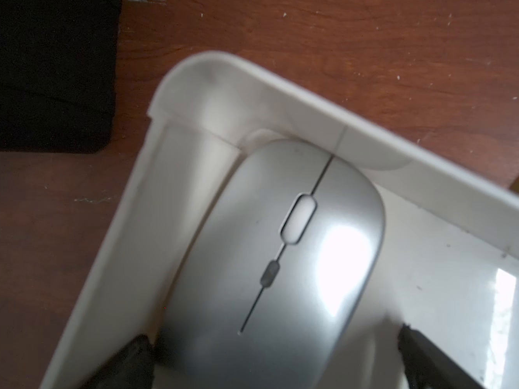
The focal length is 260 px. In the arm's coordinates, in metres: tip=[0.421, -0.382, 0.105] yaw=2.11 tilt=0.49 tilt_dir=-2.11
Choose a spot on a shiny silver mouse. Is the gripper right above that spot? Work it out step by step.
Shiny silver mouse: pixel (276, 260)
Going straight down, the gripper lands at: (311, 265)
Gap right in the image ≈ -0.002 m
Gap up in the image ≈ 0.027 m
Image right, in the arm's axes = (cos(yaw), sin(yaw)) = (cos(2.11), sin(2.11)) = (-0.513, 0.858)
Image up, in the arm's axes = (-sin(yaw), cos(yaw)) = (-0.858, -0.513)
Move = gap right × image right + gap up × image up = -0.002 × (-0.513, 0.858) + 0.027 × (-0.858, -0.513) = (-0.022, -0.016) m
Goal = tip + move = (0.421, -0.382) + (-0.022, -0.016) = (0.399, -0.398) m
Distance to move = √((-0.022)² + (-0.016)²) = 0.027 m
Lined up (within 0.02 m)? 0.027 ≥ 0.02, so no
